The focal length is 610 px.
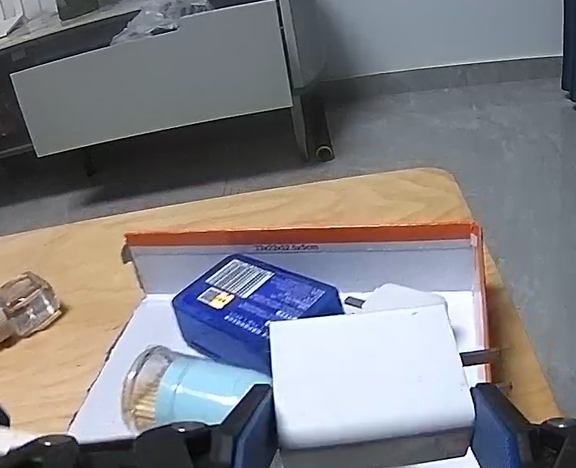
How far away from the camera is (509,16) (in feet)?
4.885

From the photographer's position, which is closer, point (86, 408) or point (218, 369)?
point (218, 369)

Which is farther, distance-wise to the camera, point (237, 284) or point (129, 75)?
point (129, 75)

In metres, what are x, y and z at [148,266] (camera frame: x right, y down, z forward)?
(-0.088, 0.020, 0.380)

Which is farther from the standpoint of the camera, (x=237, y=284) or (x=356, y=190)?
(x=356, y=190)

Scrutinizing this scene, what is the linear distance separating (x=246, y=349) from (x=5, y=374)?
6.85 inches

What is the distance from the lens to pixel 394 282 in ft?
1.111

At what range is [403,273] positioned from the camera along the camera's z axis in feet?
1.098

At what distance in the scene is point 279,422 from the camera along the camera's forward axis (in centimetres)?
12.2

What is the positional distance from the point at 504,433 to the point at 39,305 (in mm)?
353

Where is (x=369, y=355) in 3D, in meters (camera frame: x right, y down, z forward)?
(0.017, 0.026, 0.131)

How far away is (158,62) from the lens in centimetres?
114.3

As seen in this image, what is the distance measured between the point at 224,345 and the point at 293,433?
0.190 metres

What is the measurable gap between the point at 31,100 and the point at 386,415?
1230 millimetres

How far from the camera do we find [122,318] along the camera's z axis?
381 millimetres

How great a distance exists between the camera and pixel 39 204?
4.771 feet

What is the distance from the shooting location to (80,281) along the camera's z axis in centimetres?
42.9
